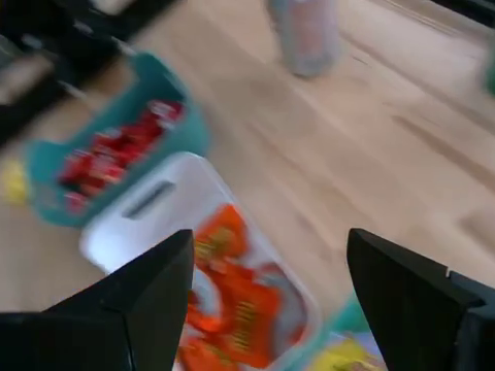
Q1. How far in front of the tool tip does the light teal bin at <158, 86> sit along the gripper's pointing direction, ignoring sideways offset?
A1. 13.7 inches.

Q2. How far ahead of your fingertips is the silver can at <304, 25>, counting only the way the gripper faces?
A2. 10.6 inches.

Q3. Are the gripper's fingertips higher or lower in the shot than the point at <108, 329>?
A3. Higher.

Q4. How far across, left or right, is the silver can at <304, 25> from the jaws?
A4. Right 1.9 inches.

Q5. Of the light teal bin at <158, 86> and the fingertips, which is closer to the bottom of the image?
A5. The fingertips.

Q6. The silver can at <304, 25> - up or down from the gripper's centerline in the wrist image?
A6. Up.

